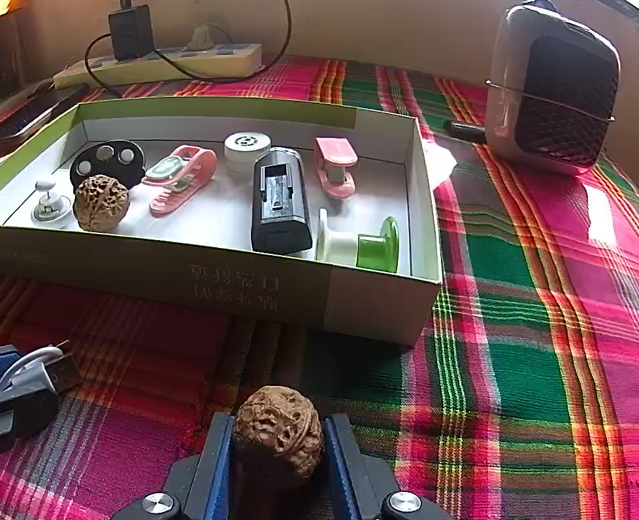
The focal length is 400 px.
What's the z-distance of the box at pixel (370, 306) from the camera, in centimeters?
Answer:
14.0 centimeters.
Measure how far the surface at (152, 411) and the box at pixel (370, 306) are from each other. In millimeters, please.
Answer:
85 millimeters.
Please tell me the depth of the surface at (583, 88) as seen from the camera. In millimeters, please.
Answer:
241 millimeters.
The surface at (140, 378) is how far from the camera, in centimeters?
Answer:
13.0 centimeters.
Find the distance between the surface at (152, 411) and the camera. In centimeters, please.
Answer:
12.1 centimeters.
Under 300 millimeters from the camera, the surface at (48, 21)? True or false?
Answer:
False.
